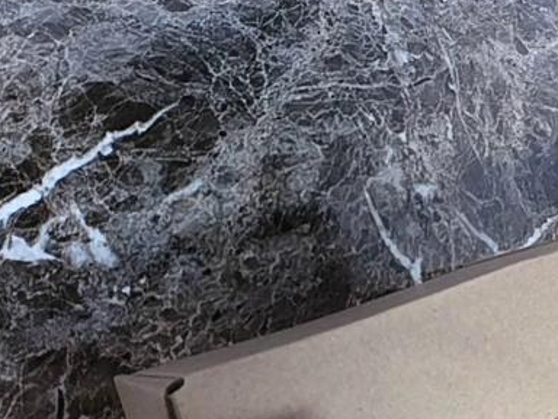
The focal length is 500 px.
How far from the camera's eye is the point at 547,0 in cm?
38.2

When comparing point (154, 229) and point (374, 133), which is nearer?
point (154, 229)

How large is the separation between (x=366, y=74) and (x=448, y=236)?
0.10 metres

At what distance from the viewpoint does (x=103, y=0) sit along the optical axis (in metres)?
0.20

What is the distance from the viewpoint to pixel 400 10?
0.926 feet

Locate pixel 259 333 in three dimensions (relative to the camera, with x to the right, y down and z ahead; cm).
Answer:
(-0.8, 5.0, 19.6)

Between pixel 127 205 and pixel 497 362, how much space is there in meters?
0.14

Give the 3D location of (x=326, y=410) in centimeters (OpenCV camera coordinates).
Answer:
(1.0, 4.4, 10.2)

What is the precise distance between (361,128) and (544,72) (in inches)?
7.95

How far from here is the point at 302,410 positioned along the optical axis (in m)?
0.10

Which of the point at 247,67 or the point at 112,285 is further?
the point at 247,67

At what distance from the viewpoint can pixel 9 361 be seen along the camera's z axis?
154mm

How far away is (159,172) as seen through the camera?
196 mm

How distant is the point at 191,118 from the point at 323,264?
8.5cm

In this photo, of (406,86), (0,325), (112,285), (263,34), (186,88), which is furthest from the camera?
(406,86)

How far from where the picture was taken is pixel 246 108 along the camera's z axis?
22.0 centimetres

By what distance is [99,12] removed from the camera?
20.0 centimetres

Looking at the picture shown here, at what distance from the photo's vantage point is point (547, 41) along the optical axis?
357 millimetres

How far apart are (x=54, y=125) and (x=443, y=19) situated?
247 mm

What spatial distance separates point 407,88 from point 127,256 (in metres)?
0.18

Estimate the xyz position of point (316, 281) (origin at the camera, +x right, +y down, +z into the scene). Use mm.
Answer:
(16, 31, 213)

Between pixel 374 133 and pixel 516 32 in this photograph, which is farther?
pixel 516 32

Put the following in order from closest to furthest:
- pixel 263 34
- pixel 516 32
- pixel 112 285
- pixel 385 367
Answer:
pixel 385 367, pixel 112 285, pixel 263 34, pixel 516 32
